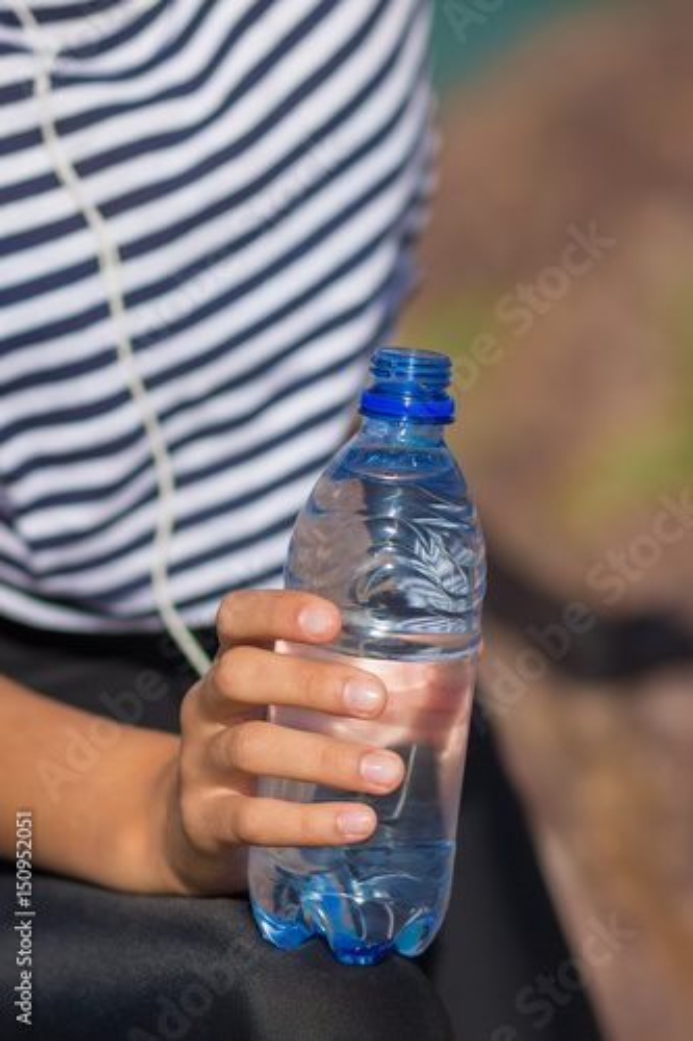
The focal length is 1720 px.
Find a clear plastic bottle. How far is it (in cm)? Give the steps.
Pixel: (404, 640)
Endpoints: (358, 960), (417, 352)
Size in the image = sqrt((417 - 358)**2 + (960 - 352)**2) = 611 px
Real size ~ 21.0 cm
Distance = focal length * real size / size in the image = 1720 * 21.0 / 611 = 59.1 cm
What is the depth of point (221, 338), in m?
0.763
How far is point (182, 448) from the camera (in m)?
0.782
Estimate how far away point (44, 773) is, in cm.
63.6
